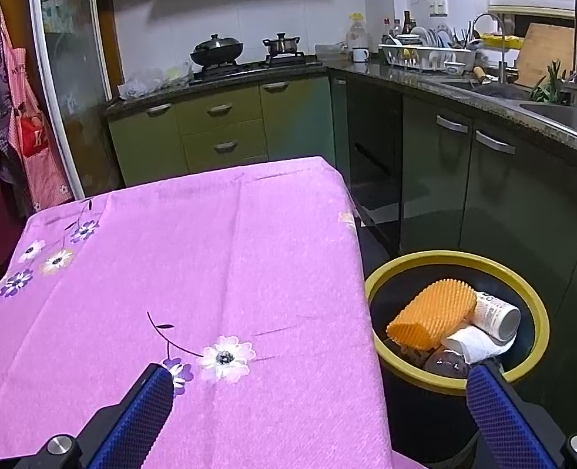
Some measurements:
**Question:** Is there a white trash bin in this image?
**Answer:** No

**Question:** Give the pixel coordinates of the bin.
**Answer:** (x=539, y=320)

